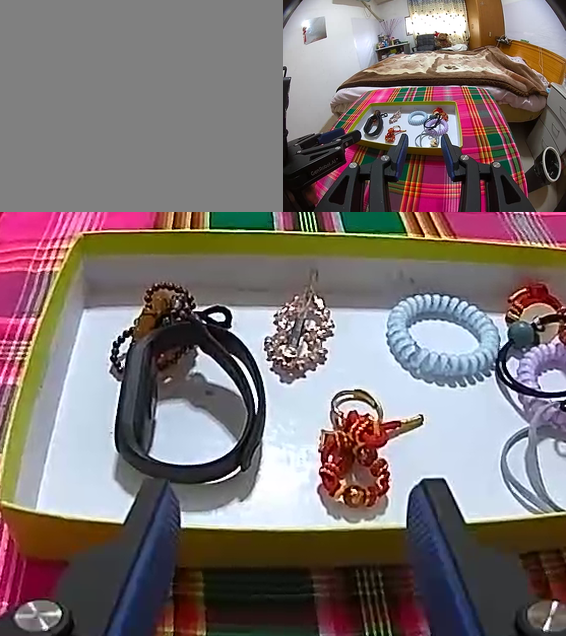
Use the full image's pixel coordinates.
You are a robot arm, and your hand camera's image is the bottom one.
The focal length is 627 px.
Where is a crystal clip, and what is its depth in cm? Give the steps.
Pixel: (301, 328)
Opposite edges: (279, 309), (328, 353)
Size in the image = √((328 − 279)² + (353 − 309)²) = 66 px
True size ≈ 3.0 cm
Distance = focal length × true size ÷ size in the image = 627 × 3.0 ÷ 66 = 28.5 cm
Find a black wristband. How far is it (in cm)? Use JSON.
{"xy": [189, 414], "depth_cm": 24.3}
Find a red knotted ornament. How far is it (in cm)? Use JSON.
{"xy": [357, 454], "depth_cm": 22.5}
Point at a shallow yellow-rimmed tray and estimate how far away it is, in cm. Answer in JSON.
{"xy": [65, 290], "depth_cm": 25.6}
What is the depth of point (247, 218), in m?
0.349
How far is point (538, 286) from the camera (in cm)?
30.3
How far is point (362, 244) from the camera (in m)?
0.291
